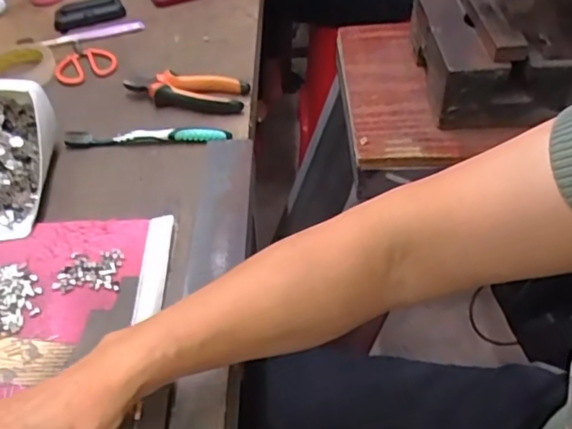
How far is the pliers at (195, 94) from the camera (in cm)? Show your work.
Edges: (123, 81), (247, 94)
Actual span across the view ~ 14.9 cm
Span in pixels = sqrt((247 - 123)**2 + (94 - 81)**2) = 125 px
Focal length ~ 560 px
Distance from the camera = focal length * actual span / span in pixels = 560 * 14.9 / 125 = 66.8 cm
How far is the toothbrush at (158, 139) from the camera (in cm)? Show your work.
Edges: (64, 141), (231, 133)
Actual span across the view ~ 18.5 cm
Span in pixels = sqrt((231 - 64)**2 + (141 - 133)**2) = 167 px
Distance from the camera = focal length * actual span / span in pixels = 560 * 18.5 / 167 = 62.0 cm
